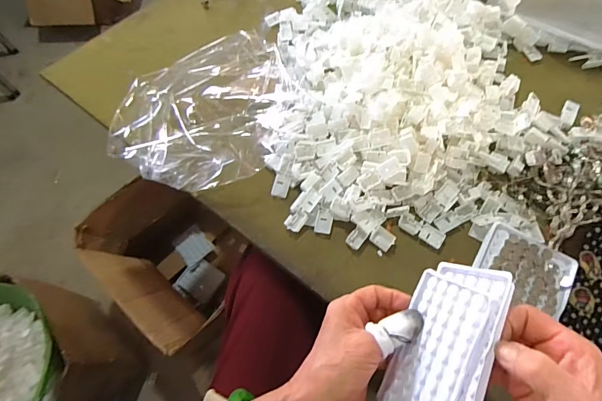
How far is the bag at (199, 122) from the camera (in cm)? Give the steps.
Endpoints: (120, 102), (279, 101)
True span ~ 21.1 cm
Span in pixels = sqrt((279 - 120)**2 + (102 - 101)**2) = 159 px
Focal length ~ 370 px
Depth = focal length * true span / span in pixels = 370 * 21.1 / 159 = 49.1 cm
